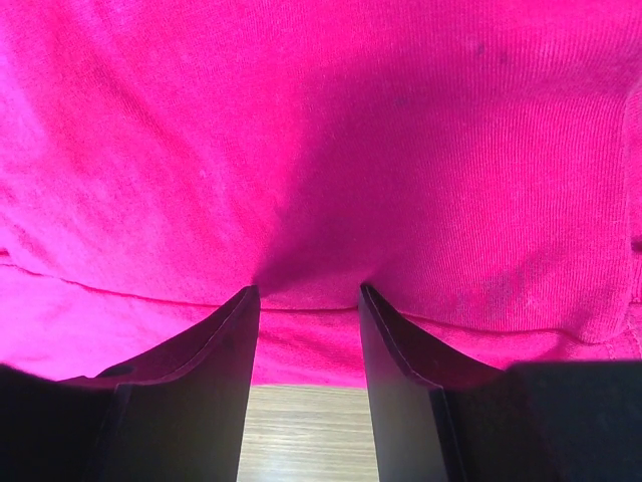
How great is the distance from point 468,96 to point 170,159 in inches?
3.58

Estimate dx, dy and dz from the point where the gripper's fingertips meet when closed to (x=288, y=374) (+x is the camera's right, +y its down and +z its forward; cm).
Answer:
(-1.1, 4.3, 4.1)

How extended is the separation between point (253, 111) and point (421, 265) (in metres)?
0.075

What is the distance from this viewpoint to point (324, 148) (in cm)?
11.4

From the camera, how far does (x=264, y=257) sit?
14.6cm

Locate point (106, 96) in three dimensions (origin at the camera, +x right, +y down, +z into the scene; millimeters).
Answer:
(-64, -43, 115)

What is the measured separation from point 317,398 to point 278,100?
16.3 centimetres

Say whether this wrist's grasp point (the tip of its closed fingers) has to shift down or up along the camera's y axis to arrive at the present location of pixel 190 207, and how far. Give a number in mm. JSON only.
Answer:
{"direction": "up", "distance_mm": 32}

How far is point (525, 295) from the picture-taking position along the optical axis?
5.34 inches

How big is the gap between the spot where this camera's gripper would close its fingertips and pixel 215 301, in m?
0.043

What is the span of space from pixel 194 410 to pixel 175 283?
3.71 inches

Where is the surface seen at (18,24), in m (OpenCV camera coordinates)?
(-0.081, -0.058, 0.104)

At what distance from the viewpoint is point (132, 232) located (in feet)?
0.483

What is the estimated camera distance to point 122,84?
112 millimetres

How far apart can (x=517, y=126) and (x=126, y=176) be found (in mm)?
121

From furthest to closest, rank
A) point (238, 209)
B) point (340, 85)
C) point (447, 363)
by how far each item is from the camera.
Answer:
point (238, 209) > point (340, 85) > point (447, 363)

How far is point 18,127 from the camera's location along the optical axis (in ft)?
0.410

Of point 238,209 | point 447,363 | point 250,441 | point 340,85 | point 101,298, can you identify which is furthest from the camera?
point 250,441

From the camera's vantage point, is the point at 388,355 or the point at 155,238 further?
the point at 155,238

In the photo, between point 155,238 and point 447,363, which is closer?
point 447,363

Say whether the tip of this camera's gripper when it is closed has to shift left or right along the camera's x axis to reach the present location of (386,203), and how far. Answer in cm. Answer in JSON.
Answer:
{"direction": "right", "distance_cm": 2.6}

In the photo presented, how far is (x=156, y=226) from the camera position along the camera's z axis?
5.69 inches

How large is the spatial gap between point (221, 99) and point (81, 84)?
0.140ft

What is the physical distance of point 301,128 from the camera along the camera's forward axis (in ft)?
0.366

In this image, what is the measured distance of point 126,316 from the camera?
0.181m

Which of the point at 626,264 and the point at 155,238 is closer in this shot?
the point at 626,264

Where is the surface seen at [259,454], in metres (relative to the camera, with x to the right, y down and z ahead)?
(-0.047, 0.155, 0.287)
